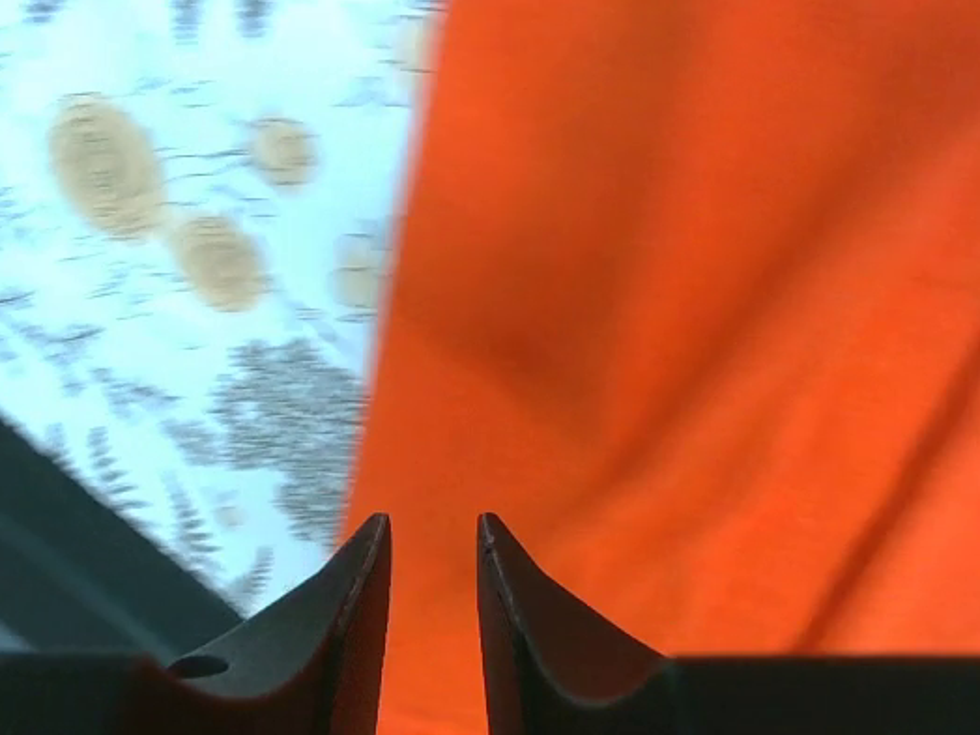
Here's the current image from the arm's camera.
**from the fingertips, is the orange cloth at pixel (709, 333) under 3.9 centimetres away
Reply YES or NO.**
NO

